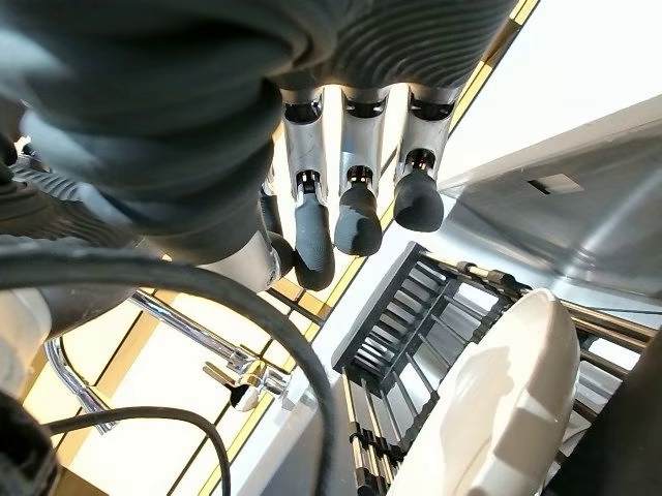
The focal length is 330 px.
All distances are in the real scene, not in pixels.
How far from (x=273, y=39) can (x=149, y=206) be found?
49 millimetres

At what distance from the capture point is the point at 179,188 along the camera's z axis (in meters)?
0.075

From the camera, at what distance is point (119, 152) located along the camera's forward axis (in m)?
0.064

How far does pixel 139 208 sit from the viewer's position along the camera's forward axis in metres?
0.079

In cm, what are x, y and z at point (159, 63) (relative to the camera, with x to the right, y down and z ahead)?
(-2.4, -3.1, 5.1)

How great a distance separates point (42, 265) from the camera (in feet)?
0.207

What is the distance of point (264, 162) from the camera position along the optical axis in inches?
3.37

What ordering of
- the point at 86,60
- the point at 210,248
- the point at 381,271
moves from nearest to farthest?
1. the point at 86,60
2. the point at 210,248
3. the point at 381,271

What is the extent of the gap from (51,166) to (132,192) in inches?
0.67

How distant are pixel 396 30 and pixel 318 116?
0.078 m

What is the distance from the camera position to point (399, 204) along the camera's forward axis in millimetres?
143

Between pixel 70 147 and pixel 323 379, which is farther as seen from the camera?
pixel 323 379

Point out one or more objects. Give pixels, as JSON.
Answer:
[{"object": "cream plate", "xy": [506, 414]}]

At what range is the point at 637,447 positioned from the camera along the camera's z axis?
100 millimetres

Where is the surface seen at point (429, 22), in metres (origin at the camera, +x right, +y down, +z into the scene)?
(0.022, -0.047, 0.064)

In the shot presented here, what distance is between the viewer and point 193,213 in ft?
0.268
